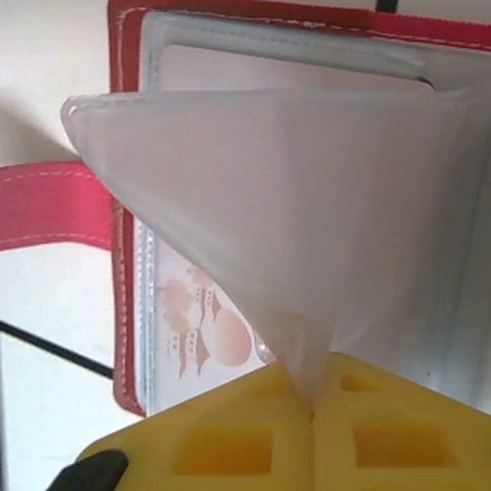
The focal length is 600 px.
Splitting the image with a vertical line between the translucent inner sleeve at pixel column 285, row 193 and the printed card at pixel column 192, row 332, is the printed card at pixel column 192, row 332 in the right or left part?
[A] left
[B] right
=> A
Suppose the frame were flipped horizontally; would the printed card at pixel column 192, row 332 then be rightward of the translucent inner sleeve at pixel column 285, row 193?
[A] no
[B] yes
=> B
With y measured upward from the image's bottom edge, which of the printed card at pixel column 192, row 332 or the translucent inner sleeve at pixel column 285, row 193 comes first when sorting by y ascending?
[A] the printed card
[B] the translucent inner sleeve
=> A
